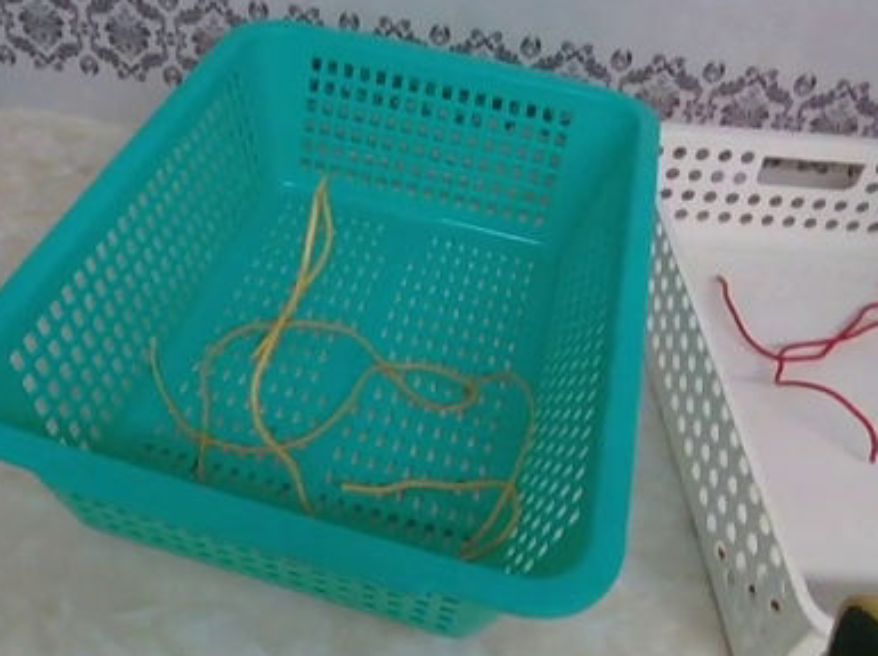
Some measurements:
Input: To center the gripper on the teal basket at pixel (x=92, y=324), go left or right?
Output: left
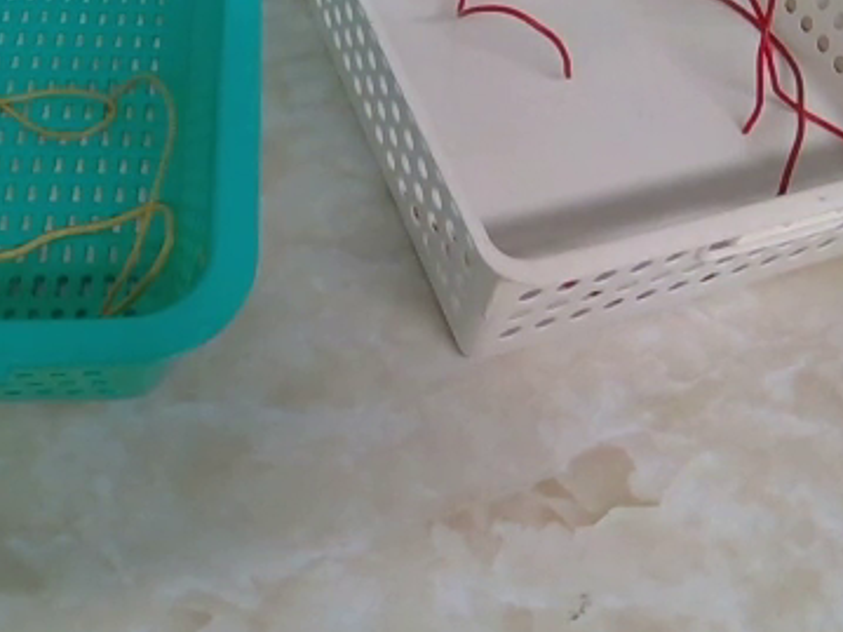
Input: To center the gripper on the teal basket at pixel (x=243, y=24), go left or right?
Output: left
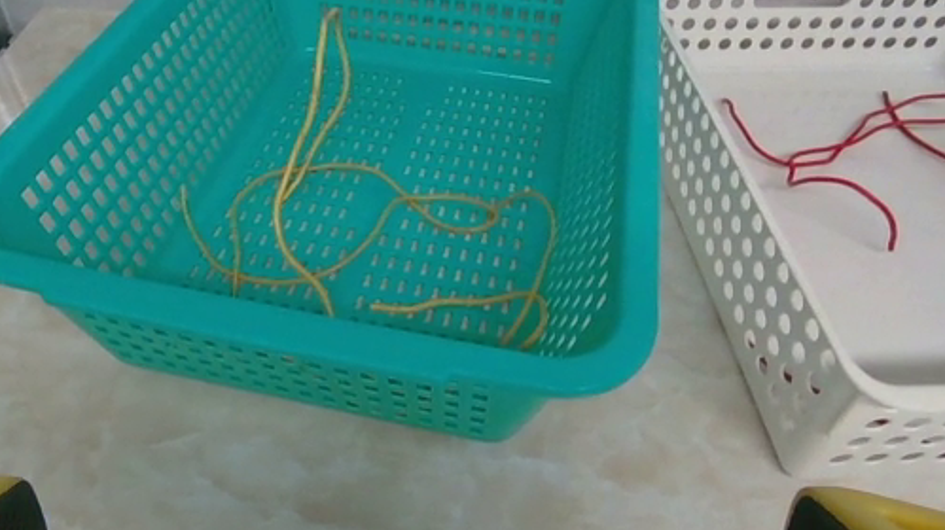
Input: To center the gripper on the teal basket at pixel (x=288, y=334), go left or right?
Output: left
